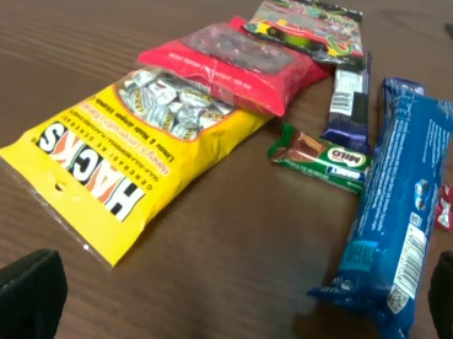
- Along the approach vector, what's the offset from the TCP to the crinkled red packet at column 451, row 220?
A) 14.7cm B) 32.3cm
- A
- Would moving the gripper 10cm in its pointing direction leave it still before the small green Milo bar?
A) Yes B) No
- A
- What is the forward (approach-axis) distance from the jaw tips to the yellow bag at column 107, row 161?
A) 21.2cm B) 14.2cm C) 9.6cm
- B
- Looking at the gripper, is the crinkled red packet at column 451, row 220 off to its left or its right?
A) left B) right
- B
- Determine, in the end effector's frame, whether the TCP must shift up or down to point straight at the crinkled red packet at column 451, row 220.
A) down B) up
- A
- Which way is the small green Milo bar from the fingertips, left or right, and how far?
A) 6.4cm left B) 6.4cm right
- B
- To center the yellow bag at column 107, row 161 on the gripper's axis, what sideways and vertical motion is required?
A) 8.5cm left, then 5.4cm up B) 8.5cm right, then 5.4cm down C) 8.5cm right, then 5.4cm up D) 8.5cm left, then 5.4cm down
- D
